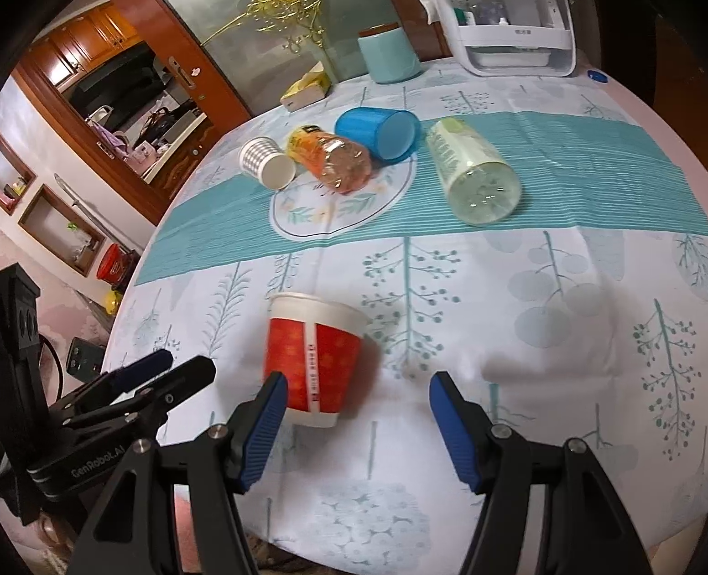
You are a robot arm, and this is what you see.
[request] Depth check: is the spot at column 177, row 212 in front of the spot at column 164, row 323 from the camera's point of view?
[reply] no
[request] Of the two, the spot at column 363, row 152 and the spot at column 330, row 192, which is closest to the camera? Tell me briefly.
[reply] Should be the spot at column 363, row 152.
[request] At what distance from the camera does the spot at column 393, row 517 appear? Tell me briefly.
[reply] Approximately 5.4 inches.
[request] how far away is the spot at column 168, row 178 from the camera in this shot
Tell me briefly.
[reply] It's about 48.1 inches away.
